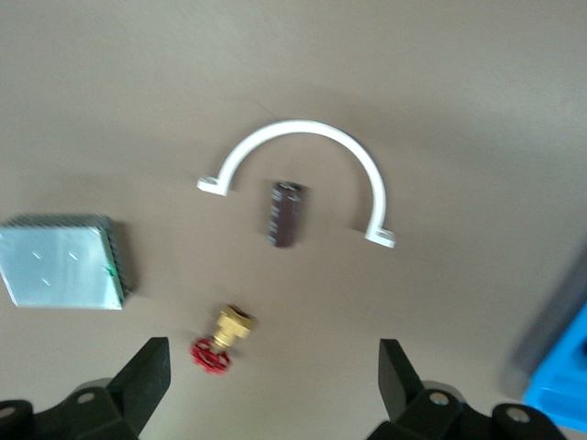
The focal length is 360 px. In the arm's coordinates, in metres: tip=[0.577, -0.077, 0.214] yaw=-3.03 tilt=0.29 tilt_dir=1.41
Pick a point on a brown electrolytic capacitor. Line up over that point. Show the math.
Brown electrolytic capacitor: at (285, 213)
Spot straight below the gripper: (302, 208)
Gap right in the picture ~ -0.016 m
Gap up in the picture ~ 0.004 m
Picture right, in the arm's axes = (cos(yaw), sin(yaw)) = (cos(-3.03), sin(-3.03)) = (-0.994, -0.111)
Picture up, in the arm's axes = (-sin(yaw), cos(yaw)) = (0.111, -0.994)
Move = gap right * picture right + gap up * picture up = -0.016 * (-0.994, -0.111) + 0.004 * (0.111, -0.994) = (0.016, -0.002) m
Goal = tip + move = (0.577, -0.077) + (0.016, -0.002) = (0.593, -0.079) m
Distance to move = sqrt(0.016**2 + (-0.002)**2) = 0.016 m
Lined up to begin with (within 0.02 m)? 0.016 < 0.02, so yes
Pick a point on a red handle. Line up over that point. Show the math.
Red handle: at (211, 357)
Spot straight below the gripper: (302, 208)
Gap right in the picture ~ -0.109 m
Gap up in the picture ~ -0.180 m
Picture right, in the arm's axes = (cos(yaw), sin(yaw)) = (cos(-3.03), sin(-3.03)) = (-0.994, -0.111)
Picture up, in the arm's axes = (-sin(yaw), cos(yaw)) = (0.111, -0.994)
Move = gap right * picture right + gap up * picture up = -0.109 * (-0.994, -0.111) + (-0.180) * (0.111, -0.994) = (0.088, 0.191) m
Goal = tip + move = (0.577, -0.077) + (0.088, 0.191) = (0.665, 0.114) m
Distance to move = sqrt(0.088**2 + 0.191**2) = 0.210 m
Lined up to begin with (within 0.02 m)? 0.210 >= 0.02, so no
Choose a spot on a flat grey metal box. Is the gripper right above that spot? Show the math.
Flat grey metal box: at (62, 262)
Spot straight below the gripper: (302, 208)
Gap right in the picture ~ -0.254 m
Gap up in the picture ~ -0.052 m
Picture right, in the arm's axes = (cos(yaw), sin(yaw)) = (cos(-3.03), sin(-3.03)) = (-0.994, -0.111)
Picture up, in the arm's axes = (-sin(yaw), cos(yaw)) = (0.111, -0.994)
Move = gap right * picture right + gap up * picture up = -0.254 * (-0.994, -0.111) + (-0.052) * (0.111, -0.994) = (0.247, 0.080) m
Goal = tip + move = (0.577, -0.077) + (0.247, 0.080) = (0.824, 0.003) m
Distance to move = sqrt(0.247**2 + 0.080**2) = 0.260 m
Lined up (within 0.02 m)? 0.260 >= 0.02, so no
